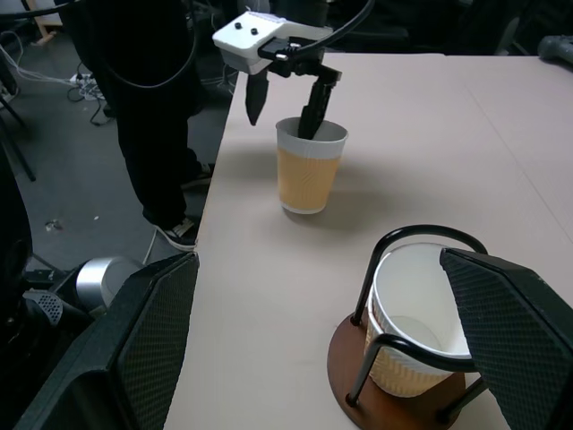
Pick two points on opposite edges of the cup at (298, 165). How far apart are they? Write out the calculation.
Real span ≈ 6.0 cm
Endpoints: (278, 165), (337, 165)
Span in pixels = 337 - 278 = 59 px
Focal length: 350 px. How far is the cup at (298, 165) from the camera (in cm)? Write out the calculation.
Distance = focal length × real span / span in pixels = 350 × 6.0 / 59 = 35.6 cm
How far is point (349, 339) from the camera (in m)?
0.296
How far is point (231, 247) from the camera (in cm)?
37.0
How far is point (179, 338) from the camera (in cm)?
8.3
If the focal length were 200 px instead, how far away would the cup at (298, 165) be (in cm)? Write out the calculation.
Distance = focal length × real span / span in pixels = 200 × 6.0 / 59 = 20.3 cm
